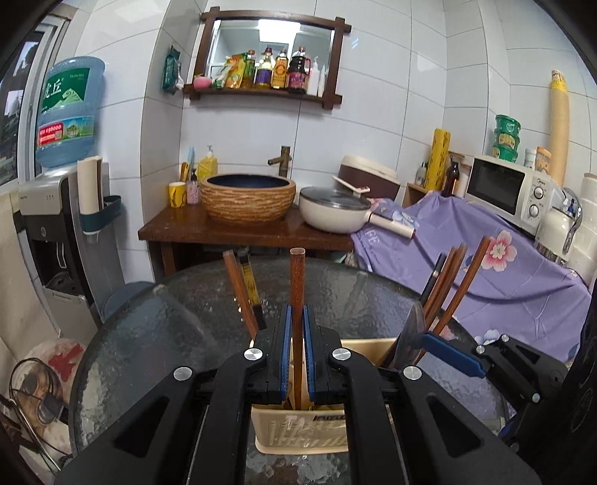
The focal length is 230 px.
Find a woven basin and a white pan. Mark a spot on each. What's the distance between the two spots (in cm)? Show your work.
Woven basin: at (243, 199), depth ≈ 72.8 cm
White pan: at (328, 209), depth ≈ 77.6 cm
Difference in the image plane ≈ 28.6 cm
Depth difference = 77.6 − 72.8 = 4.8 cm
Total distance = √(difference in the image plane² + depth difference²) = √(28.6² + 4.8²) = 29.0 cm
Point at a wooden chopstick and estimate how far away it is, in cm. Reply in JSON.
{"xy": [235, 277], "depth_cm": 15.6}
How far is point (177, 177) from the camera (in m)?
1.010
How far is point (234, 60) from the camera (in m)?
0.757
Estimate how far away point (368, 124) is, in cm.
105.6
